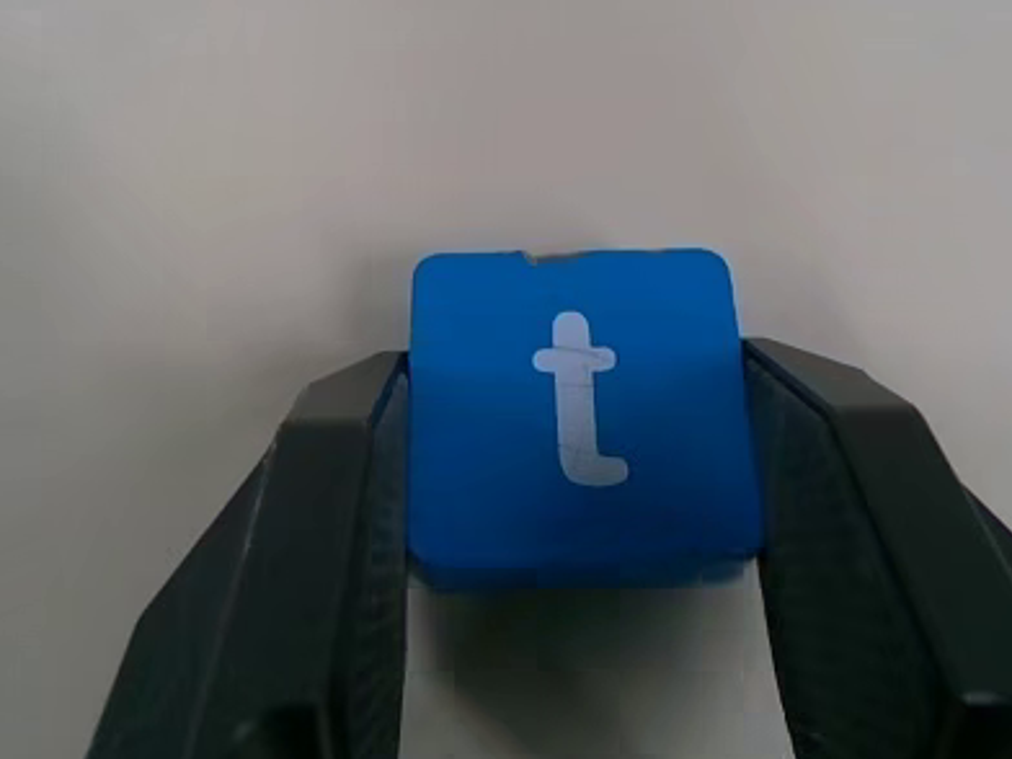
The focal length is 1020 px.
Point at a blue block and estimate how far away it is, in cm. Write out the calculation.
Pixel: (579, 414)
Opposite edges: (581, 257), (586, 585)
Size in pixels = √((586 - 581)² + (585 - 257)²) = 328 px
Actual size ≈ 3.1 cm
Distance = focal length × actual size / size in pixels = 1020 × 3.1 / 328 = 9.6 cm
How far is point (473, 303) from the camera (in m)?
0.098
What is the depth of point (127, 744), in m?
0.058
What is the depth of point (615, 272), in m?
0.099
